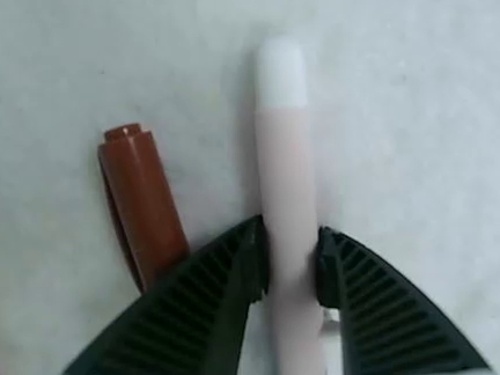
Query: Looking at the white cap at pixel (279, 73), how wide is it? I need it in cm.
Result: 1.2
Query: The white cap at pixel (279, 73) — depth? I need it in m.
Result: 0.125
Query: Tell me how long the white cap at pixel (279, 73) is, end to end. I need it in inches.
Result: 0.7
